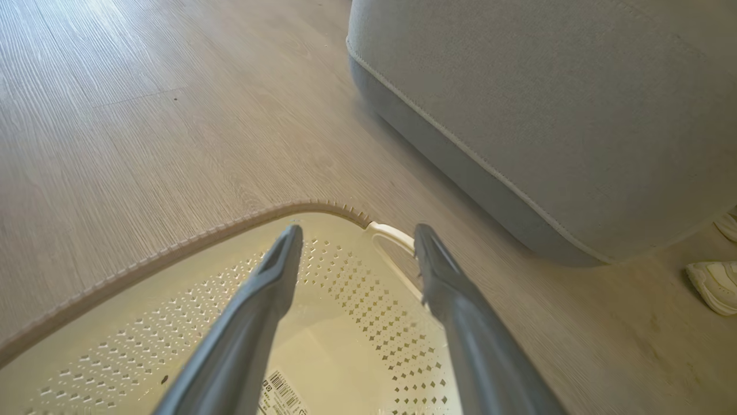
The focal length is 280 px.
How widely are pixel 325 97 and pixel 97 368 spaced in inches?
21.31

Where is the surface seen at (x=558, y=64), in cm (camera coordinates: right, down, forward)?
(21.3, -14.9, 30.4)

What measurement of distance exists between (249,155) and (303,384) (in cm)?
33.5

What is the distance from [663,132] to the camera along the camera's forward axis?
0.266 metres

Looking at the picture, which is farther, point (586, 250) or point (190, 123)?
point (190, 123)

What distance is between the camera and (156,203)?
1.204 ft

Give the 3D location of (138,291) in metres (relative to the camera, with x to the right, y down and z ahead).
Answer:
(-0.152, 0.062, 0.184)

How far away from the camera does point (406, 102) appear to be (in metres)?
0.454

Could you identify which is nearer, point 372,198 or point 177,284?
point 177,284

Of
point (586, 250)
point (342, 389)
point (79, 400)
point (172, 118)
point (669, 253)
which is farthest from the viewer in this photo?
point (669, 253)

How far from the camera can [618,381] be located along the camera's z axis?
39.9 centimetres

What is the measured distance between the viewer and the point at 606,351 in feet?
1.391

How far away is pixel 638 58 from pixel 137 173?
60.7 cm

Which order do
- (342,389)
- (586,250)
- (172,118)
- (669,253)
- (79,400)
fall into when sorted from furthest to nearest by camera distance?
1. (669,253)
2. (172,118)
3. (586,250)
4. (342,389)
5. (79,400)

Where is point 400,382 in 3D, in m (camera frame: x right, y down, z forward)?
(0.036, 0.191, 0.289)

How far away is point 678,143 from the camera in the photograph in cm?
26.2

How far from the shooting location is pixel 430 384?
24.7 centimetres

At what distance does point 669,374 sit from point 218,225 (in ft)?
2.457

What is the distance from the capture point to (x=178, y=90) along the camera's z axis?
1.632ft

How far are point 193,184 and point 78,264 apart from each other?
6.09 inches

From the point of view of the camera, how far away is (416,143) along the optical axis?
506 mm

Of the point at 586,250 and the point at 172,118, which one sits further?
the point at 172,118

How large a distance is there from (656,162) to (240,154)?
0.533m
